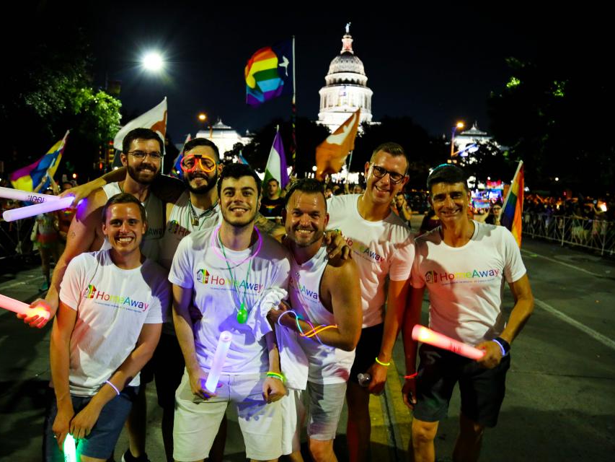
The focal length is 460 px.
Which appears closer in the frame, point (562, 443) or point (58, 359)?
point (58, 359)

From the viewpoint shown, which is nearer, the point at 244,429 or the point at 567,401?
the point at 244,429

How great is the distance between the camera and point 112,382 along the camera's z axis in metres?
2.83

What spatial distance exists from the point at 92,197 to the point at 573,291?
10270 mm

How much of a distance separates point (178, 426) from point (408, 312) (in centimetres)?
172

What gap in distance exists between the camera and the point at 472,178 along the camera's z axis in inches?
2361

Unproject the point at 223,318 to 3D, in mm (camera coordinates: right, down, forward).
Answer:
(-510, 530, 2790)

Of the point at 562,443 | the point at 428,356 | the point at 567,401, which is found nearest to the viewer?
the point at 428,356

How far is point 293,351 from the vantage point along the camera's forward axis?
9.49ft

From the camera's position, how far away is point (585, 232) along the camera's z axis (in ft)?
61.2

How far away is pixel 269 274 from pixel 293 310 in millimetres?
285

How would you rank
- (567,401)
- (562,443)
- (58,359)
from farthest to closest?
(567,401) → (562,443) → (58,359)

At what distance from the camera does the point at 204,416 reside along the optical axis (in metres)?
2.81

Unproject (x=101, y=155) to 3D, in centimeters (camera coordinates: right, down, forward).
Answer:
(-1382, -505, 3068)

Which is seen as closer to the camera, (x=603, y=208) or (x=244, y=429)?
(x=244, y=429)

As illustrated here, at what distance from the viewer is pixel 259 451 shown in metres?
2.81

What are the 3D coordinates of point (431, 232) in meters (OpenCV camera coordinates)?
(0.91, 0.01, 3.43)

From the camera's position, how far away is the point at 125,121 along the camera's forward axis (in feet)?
169

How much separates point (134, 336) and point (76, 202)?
1148 mm

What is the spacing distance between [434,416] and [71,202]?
2.93 metres

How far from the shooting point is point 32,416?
412 cm

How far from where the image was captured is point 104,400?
2787 mm

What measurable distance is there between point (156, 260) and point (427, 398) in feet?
7.22
